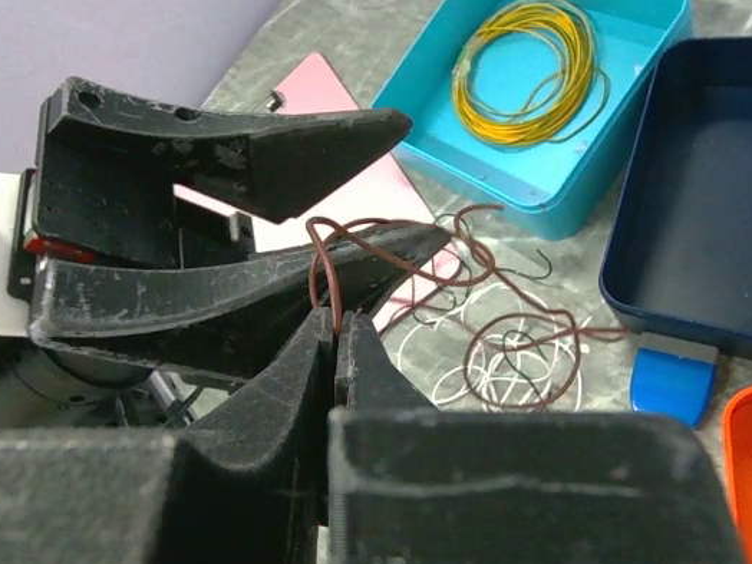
Should the yellow coil be slid right or left to be centred horizontally, assuming the camera doesn't move?
[A] right
[B] left
[B] left

is the yellow coil narrow enough for a gripper opening of 10 in?
[A] No
[B] Yes
[B] Yes

